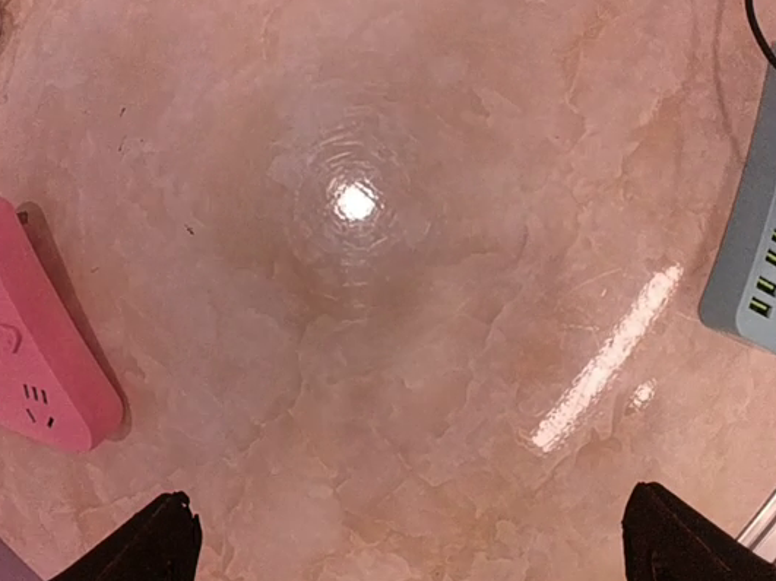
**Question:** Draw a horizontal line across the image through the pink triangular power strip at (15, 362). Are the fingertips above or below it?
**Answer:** Below

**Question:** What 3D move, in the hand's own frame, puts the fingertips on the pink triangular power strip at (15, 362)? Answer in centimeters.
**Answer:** Left by 18.4 cm; down by 3.9 cm; forward by 9.4 cm

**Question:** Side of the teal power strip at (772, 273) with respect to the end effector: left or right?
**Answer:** Right

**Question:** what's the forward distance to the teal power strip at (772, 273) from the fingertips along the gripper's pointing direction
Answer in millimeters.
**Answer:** About 98 mm

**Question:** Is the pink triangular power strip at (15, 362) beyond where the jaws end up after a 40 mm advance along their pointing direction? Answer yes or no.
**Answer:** Yes

